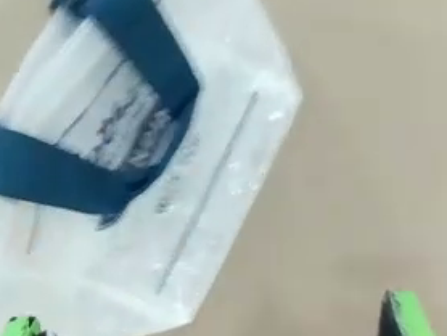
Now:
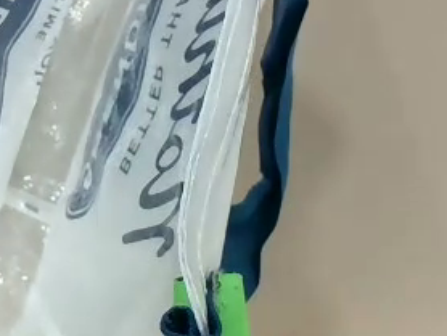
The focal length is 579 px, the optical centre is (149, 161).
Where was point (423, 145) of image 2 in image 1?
[295, 197]
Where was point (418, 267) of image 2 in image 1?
[296, 289]
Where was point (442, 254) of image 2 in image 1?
[316, 280]
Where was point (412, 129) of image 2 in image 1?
[286, 185]
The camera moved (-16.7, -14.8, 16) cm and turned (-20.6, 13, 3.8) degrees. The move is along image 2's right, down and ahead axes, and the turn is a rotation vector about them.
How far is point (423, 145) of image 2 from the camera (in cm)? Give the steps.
Same point in image 1: (295, 197)
Lens distortion: too large to triangulate
Depth by eye ≈ 34.6 cm
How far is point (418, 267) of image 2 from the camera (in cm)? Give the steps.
Same point in image 1: (296, 289)
Lens distortion: too large to triangulate
Depth by eye ≈ 35.8 cm
